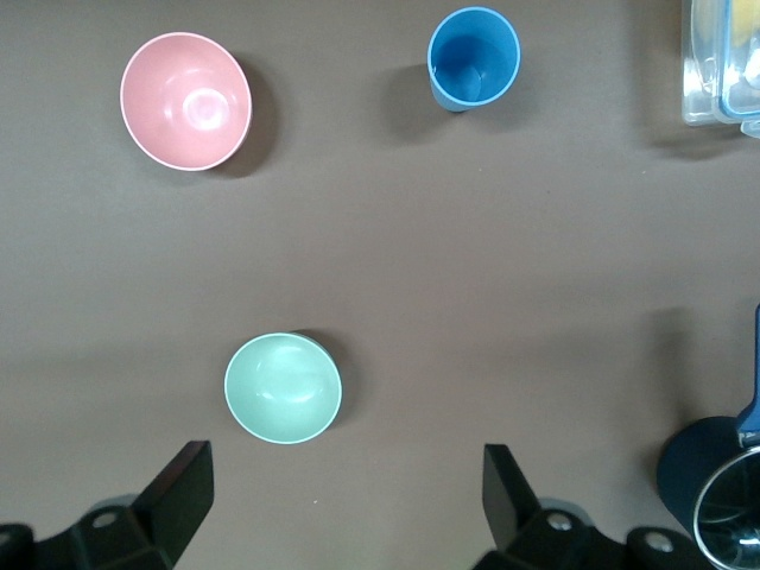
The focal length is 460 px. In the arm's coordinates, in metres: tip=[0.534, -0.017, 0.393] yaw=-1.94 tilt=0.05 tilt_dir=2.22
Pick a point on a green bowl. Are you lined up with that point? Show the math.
Green bowl: pixel (283, 391)
Spot straight below the gripper: (379, 284)
Gap right in the image ≈ -0.121 m
Gap up in the image ≈ -0.135 m
Image right, in the arm's axes = (cos(yaw), sin(yaw)) = (cos(-1.94), sin(-1.94)) = (-0.361, -0.933)
Image up, in the arm's axes = (-sin(yaw), cos(yaw)) = (0.933, -0.361)
Move = gap right × image right + gap up × image up = -0.121 × (-0.361, -0.933) + (-0.135) × (0.933, -0.361) = (-0.082, 0.162) m
New position = tip + move = (0.534, -0.017) + (-0.082, 0.162) = (0.452, 0.145) m
Distance to move = √((-0.082)² + 0.162²) = 0.182 m
Lined up (within 0.02 m)? 0.182 ≥ 0.02, so no
